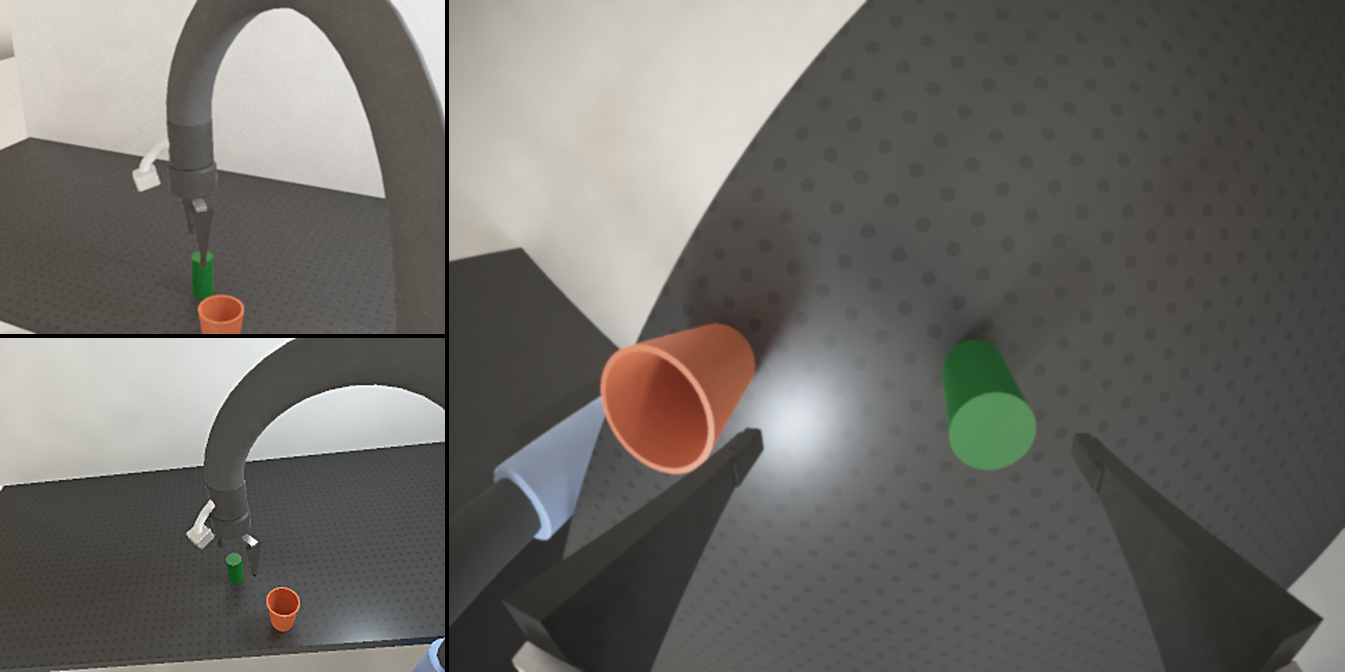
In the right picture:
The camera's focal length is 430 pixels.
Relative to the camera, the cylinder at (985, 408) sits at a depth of 16.5 cm.
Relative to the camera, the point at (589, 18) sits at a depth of 76.9 cm.
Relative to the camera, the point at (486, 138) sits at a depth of 87.1 cm.
